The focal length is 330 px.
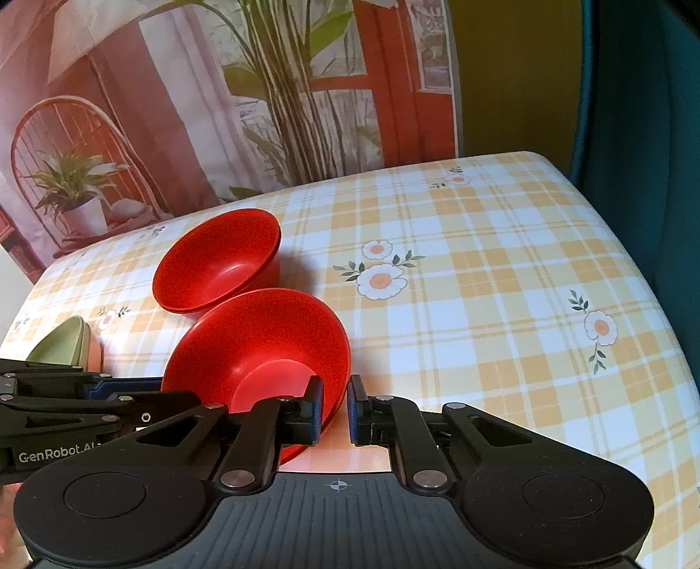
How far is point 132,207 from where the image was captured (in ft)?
1.745

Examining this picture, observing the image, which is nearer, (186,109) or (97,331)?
(97,331)

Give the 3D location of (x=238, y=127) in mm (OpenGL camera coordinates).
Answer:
(-142, 263, -412)

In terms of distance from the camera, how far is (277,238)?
24.0cm

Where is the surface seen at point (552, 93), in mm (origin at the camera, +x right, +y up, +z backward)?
(343, 338, -346)

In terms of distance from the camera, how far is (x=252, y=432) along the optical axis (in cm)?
7.6

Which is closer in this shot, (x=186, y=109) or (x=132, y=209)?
(x=186, y=109)

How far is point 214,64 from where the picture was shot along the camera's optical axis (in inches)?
13.00

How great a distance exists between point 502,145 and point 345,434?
45.7 cm

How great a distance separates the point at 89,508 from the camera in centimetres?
3.7

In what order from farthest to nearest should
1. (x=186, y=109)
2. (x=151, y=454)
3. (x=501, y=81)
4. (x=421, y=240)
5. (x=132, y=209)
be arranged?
(x=132, y=209) > (x=186, y=109) > (x=501, y=81) > (x=421, y=240) > (x=151, y=454)

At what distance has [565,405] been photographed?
6.31 inches

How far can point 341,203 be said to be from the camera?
0.349 meters

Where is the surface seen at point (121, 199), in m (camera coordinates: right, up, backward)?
(-0.418, 0.209, -0.515)

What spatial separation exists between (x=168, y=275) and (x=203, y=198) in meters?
0.314

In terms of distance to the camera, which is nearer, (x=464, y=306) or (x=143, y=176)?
(x=464, y=306)

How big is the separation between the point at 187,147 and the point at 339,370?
465 millimetres

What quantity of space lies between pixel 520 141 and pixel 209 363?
523 millimetres

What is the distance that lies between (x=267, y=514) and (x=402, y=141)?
1.490 ft

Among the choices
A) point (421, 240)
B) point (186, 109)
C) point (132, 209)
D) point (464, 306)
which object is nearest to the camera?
point (464, 306)

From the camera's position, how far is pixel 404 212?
31.4 centimetres

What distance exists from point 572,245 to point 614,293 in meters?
0.062

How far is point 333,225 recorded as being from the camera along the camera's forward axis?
32.5 cm
